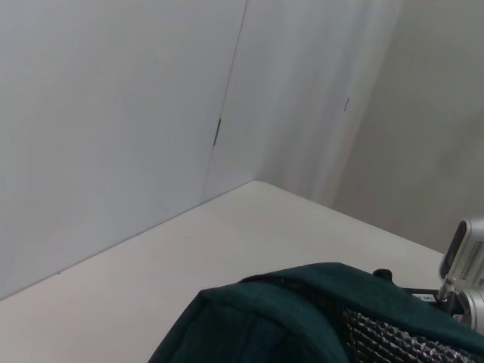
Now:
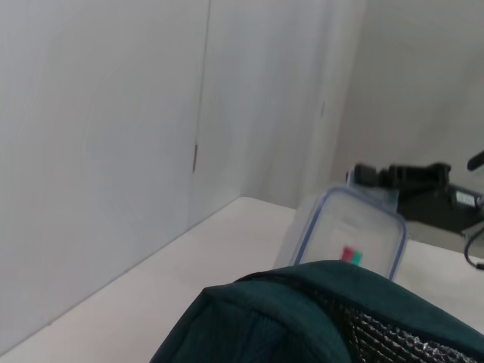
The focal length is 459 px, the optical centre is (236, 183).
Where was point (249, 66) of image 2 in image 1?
[279, 48]
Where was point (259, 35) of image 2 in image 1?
[293, 19]
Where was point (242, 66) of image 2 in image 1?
[272, 48]
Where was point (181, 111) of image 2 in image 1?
[208, 86]
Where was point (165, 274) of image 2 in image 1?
[174, 245]
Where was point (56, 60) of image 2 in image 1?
[94, 18]
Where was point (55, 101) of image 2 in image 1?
[88, 60]
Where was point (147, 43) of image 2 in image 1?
[183, 13]
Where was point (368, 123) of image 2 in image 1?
[390, 122]
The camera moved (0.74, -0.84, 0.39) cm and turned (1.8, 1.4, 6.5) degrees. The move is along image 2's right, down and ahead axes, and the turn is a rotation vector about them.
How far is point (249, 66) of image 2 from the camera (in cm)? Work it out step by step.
In image 1: (279, 48)
Lens distortion: small
Without the rotation = (279, 48) rotated by (-1.8, -1.4, -6.5) degrees = (253, 60)
Shift in y = 60 - 66 = -6 px, too small to triangulate
Depth ≈ 78.5 cm
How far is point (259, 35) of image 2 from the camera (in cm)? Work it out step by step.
In image 1: (293, 19)
Lens distortion: small
Without the rotation = (293, 19) rotated by (-1.8, -1.4, -6.5) degrees = (263, 31)
Shift in x = 263 - 259 = 4 px, too small to triangulate
Depth ≈ 79.1 cm
